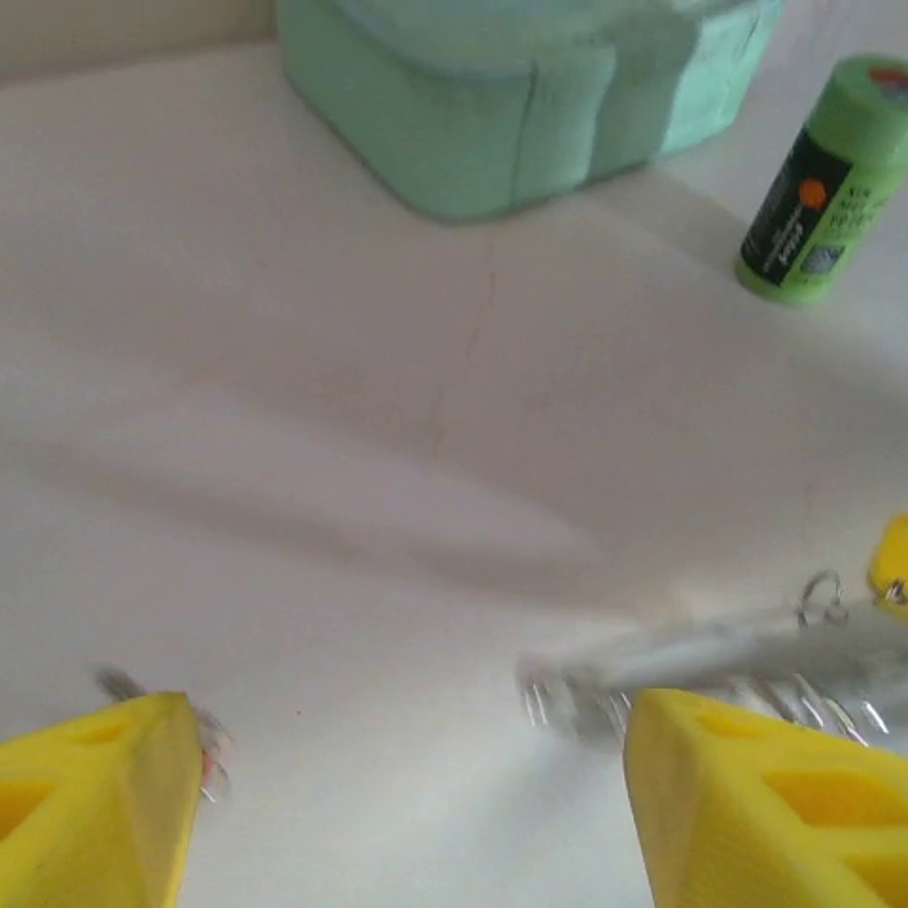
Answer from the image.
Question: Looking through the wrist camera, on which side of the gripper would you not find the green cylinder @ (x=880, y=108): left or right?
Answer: Left.

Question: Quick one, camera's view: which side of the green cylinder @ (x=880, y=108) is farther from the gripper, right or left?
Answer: Right.

